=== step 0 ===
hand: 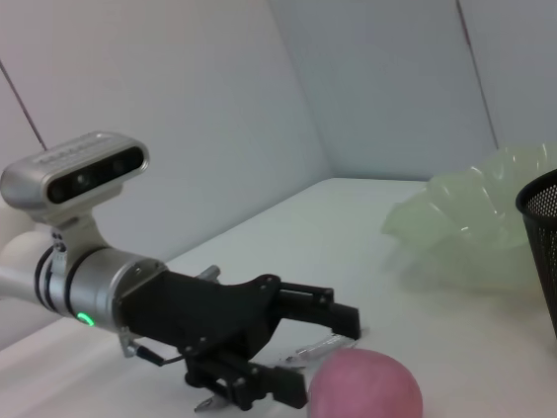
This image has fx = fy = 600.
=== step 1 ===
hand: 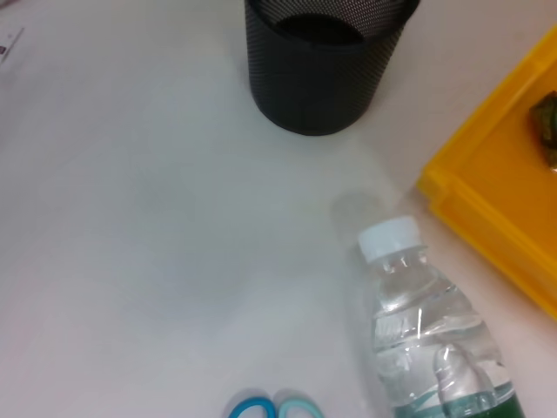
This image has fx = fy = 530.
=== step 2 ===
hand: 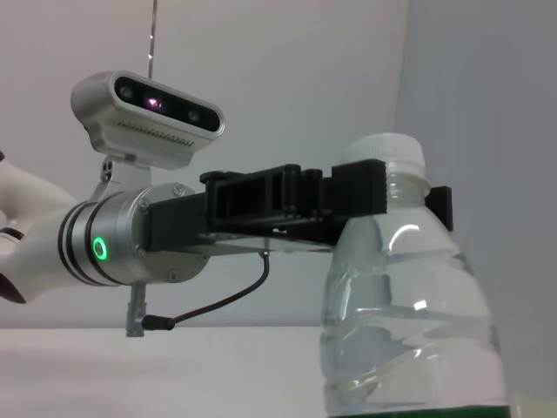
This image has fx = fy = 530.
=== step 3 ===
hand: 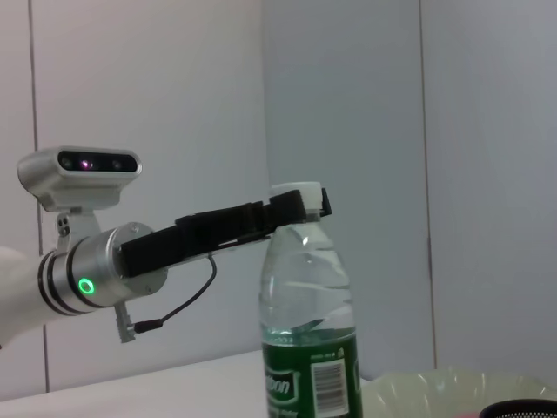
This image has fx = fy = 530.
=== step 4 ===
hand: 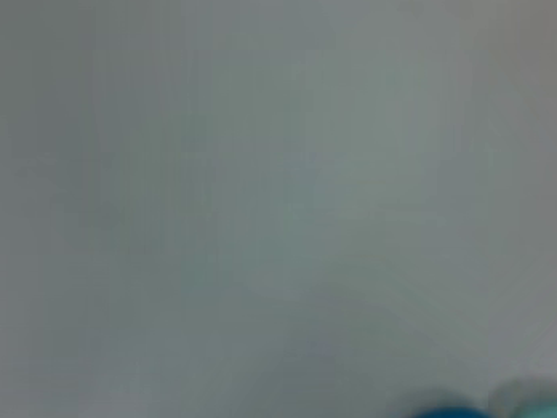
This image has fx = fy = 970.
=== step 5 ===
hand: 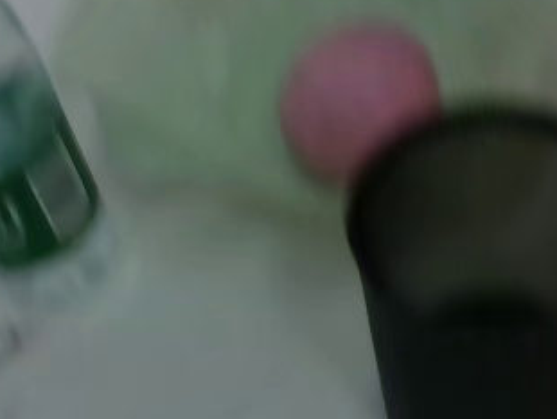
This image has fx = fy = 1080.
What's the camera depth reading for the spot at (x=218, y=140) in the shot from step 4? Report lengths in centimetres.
19.1cm.
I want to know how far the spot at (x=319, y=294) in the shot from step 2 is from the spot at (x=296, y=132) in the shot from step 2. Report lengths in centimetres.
25.9cm.
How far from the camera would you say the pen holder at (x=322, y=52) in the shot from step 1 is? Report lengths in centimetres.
22.8cm.
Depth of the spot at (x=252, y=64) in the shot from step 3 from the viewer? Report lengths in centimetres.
96.6cm.
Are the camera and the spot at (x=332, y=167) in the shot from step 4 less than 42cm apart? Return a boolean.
True
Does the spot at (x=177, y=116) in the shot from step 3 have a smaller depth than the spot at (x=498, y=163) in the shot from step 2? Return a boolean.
False
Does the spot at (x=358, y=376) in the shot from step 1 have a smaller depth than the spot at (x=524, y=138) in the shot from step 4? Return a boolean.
False
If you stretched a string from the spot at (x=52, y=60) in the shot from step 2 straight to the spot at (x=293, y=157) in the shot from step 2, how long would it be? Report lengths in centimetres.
35.0cm.
